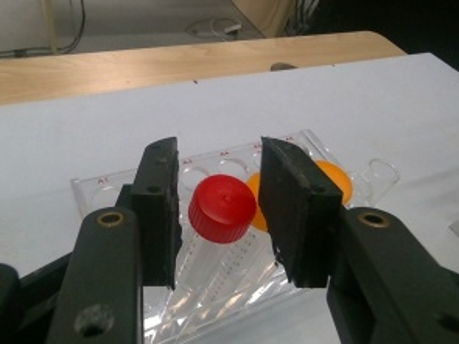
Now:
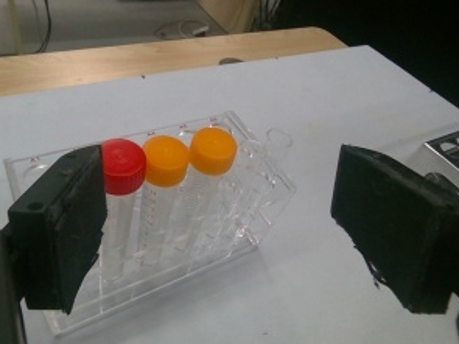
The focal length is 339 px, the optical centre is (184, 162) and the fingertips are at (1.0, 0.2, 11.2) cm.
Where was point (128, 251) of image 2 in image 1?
[200, 297]
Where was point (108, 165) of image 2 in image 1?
[209, 205]
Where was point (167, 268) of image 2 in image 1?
[234, 306]
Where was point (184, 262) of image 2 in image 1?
[251, 299]
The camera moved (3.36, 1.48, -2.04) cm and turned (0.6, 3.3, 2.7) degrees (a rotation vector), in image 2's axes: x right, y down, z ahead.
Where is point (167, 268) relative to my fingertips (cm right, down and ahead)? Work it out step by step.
Match in image 1: (234, 306)
Lens distortion: small
Corrected for the turn = (234, 306) rotated by (-0.6, -3.3, -2.7) degrees = (221, 307)
Disparity in x = 221 - 167 = 54 px
Pixels from centre = 221 - 184 = 37 px
Depth = (focal length * move right - pixels from centre * move ahead) / disparity = (339 * 3.36 - 37 * (-2.04)) / 54 = (1139.04 - (-75.48)) / 54 = 1214.52 / 54 = 22.5 cm
Right of the camera = (x - centre x) * depth / focal length = (167 - 184) * 22.5 / 339 = -1.1 cm
Down from the camera = (y - centre y) * depth / focal length = (268 - 162) * 22.5 / 339 = 7.0 cm
From the fingertips = (right, down, depth) - fingertips = (-1.1, 7.0, 22.5) - (1.0, 0.2, 11.2) = (-2.1, 6.8, 11.3) cm
Would the fingertips close on that exact spot? no
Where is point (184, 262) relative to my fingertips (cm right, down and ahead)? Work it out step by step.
Match in image 1: (251, 299)
Lens distortion: small
Corrected for the turn = (251, 299) rotated by (-0.6, -3.3, -2.7) degrees = (238, 299)
Disparity in x = 238 - 184 = 54 px
Pixels from centre = 238 - 184 = 54 px
Depth = (focal length * move right - pixels from centre * move ahead) / disparity = (339 * 3.36 - 54 * (-2.04)) / 54 = (1139.04 - (-110.16)) / 54 = 1249.2 / 54 = 23.1 cm
Right of the camera = (x - centre x) * depth / focal length = (184 - 184) * 23.1 / 339 = 0.0 cm
Down from the camera = (y - centre y) * depth / focal length = (262 - 162) * 23.1 / 339 = 6.8 cm
From the fingertips = (right, down, depth) - fingertips = (0.0, 6.8, 23.1) - (1.0, 0.2, 11.2) = (-1.0, 6.6, 11.9) cm
Would the fingertips close on that exact spot? no
